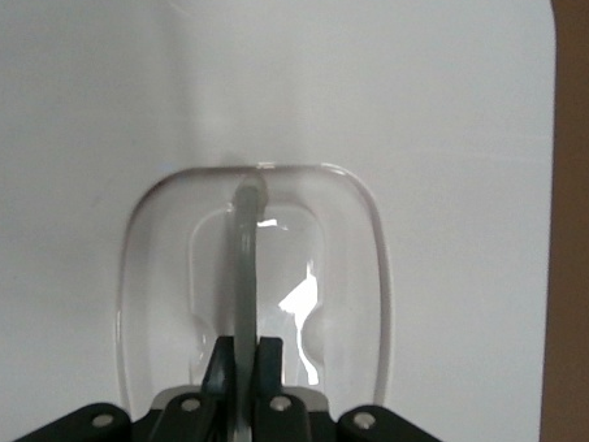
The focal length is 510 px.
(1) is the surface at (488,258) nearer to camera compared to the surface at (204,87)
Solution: No.
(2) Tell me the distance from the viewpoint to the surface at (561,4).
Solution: 0.345 metres.
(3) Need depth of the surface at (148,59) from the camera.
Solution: 0.160 metres.
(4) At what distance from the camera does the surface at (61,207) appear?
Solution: 0.165 metres.
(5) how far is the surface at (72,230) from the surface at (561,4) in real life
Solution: 0.350 metres.
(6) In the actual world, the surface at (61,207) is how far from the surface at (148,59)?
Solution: 0.057 metres.
